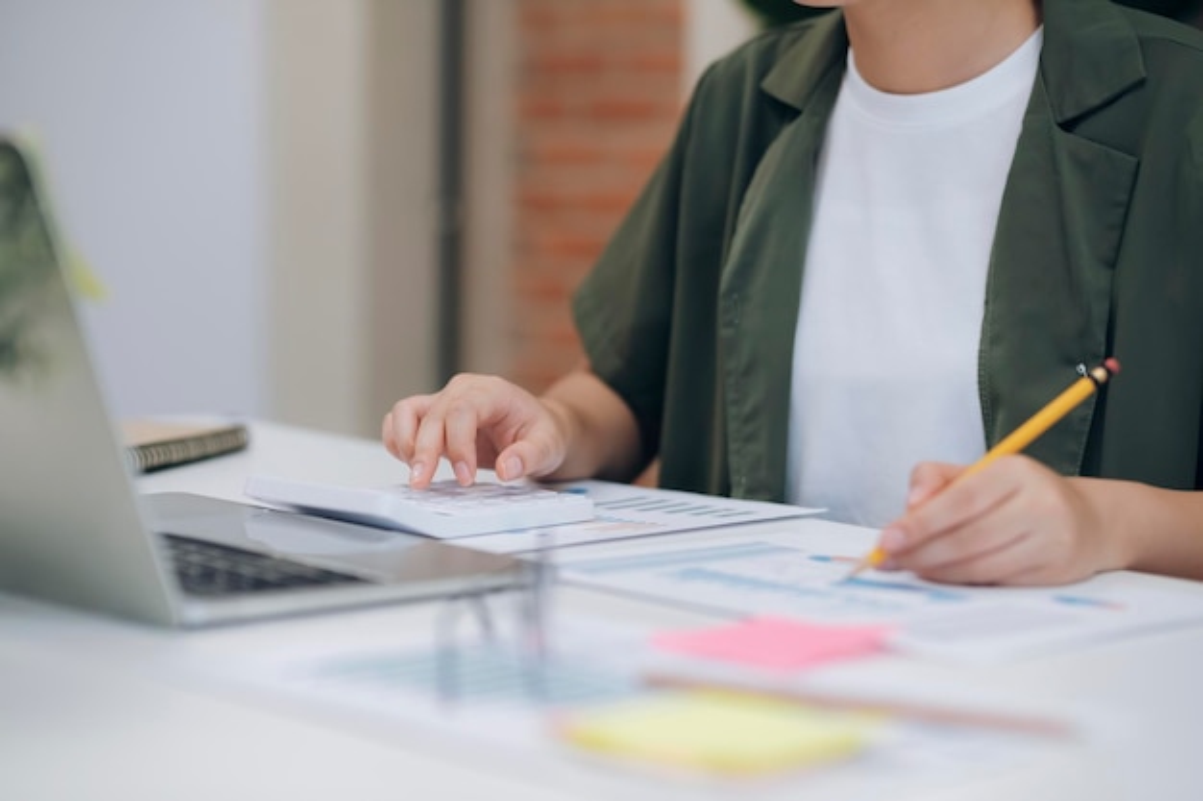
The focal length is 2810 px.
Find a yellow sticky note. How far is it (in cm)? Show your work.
Position in the image: (719, 730)
Endpoints: (562, 727), (865, 738)
Apparent size = sqrt((865 - 562)**2 + (738 - 727)**2) = 303 px
Actual size ~ 9.7 cm
Distance = focal length * actual size / apparent size = 2810 * 9.7 / 303 = 90.0 cm
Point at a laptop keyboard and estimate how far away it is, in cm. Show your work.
Position in the image: (239, 569)
Endpoints: (171, 561), (360, 581)
Apparent size = sqrt((360 - 171)**2 + (581 - 561)**2) = 190 px
Actual size ~ 7.8 cm
Distance = focal length * actual size / apparent size = 2810 * 7.8 / 190 = 115.4 cm
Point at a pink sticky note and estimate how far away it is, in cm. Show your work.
Position in the image: (775, 642)
Endpoints: (652, 642), (883, 640)
Apparent size = sqrt((883 - 652)**2 + (642 - 640)**2) = 231 px
Actual size ~ 8.5 cm
Distance = focal length * actual size / apparent size = 2810 * 8.5 / 231 = 103.4 cm
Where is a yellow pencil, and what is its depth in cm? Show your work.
Position in the image: (1025, 435)
Endpoints: (848, 575), (1117, 362)
Apparent size = sqrt((1117 - 848)**2 + (575 - 362)**2) = 343 px
Actual size ~ 15.3 cm
Distance = focal length * actual size / apparent size = 2810 * 15.3 / 343 = 125.3 cm
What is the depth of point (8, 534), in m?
1.131
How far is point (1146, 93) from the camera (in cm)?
157.9
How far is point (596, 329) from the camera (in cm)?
182.8
